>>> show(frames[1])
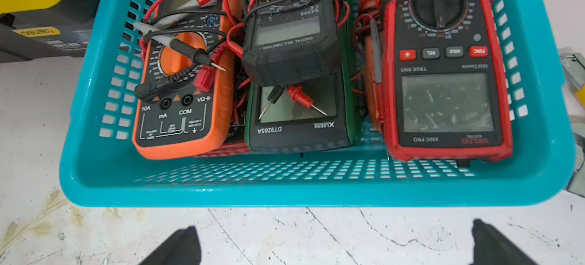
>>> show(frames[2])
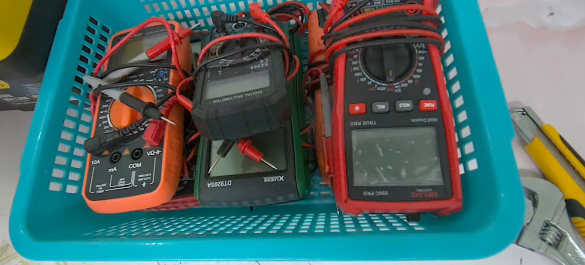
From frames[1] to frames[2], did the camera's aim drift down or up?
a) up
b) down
a) up
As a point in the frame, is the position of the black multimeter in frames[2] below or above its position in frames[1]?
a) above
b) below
b) below
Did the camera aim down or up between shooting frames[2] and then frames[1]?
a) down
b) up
a) down
